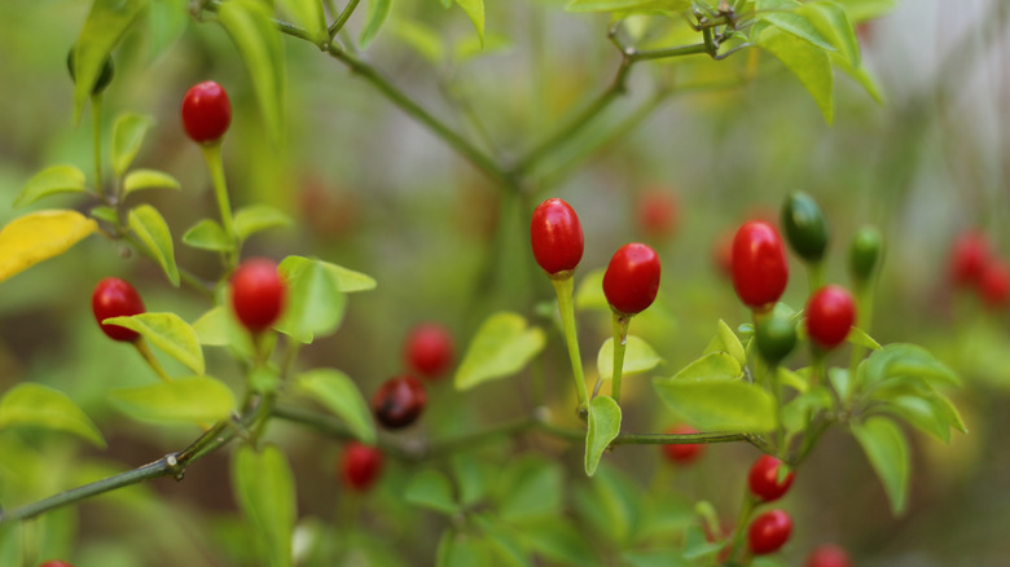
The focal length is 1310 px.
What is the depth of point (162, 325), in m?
0.161
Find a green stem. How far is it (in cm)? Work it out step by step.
Pixel: (571, 335)
Edges: (561, 277), (584, 411)
Apparent size = √((584 - 561)² + (411 - 277)²) = 136 px
True size ≈ 1.8 cm
Depth = focal length × true size / apparent size = 1310 × 1.8 / 136 = 17.3 cm
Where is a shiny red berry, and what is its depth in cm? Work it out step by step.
Pixel: (759, 264)
Edges: (756, 220), (762, 310)
Apparent size = √((762 - 756)² + (310 - 220)²) = 90 px
True size ≈ 1.1 cm
Depth = focal length × true size / apparent size = 1310 × 1.1 / 90 = 16.0 cm
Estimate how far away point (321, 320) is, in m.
0.145
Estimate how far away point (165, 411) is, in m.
0.150
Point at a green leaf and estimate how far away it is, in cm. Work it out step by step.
Pixel: (176, 400)
Edges: (113, 403), (233, 399)
Apparent size = √((233 - 113)² + (403 - 399)²) = 120 px
True size ≈ 1.4 cm
Depth = focal length × true size / apparent size = 1310 × 1.4 / 120 = 15.3 cm
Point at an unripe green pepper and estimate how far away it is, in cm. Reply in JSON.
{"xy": [804, 227], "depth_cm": 16.7}
